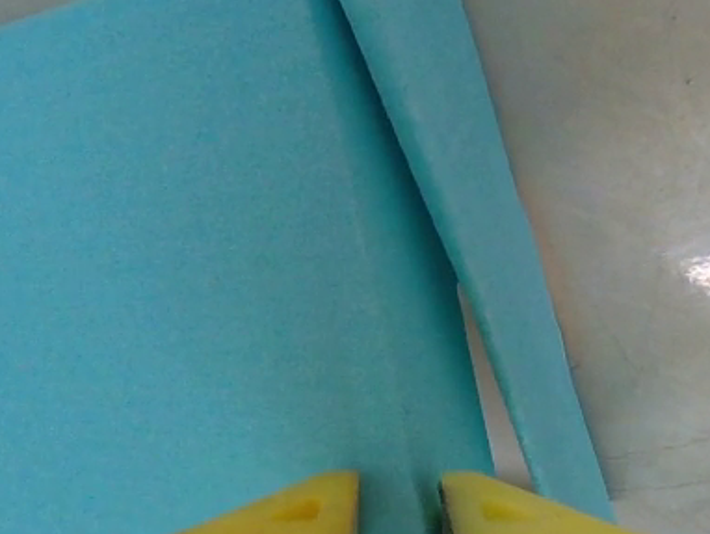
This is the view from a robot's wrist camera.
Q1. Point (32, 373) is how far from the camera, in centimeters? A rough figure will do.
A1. 12 centimeters

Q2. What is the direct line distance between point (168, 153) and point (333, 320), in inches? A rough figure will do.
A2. 1 inch

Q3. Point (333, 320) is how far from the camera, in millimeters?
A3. 88 millimeters

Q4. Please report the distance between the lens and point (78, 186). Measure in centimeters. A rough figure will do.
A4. 10 centimeters

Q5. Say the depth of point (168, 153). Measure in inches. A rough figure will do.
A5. 4 inches

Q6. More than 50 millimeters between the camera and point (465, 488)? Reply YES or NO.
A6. YES

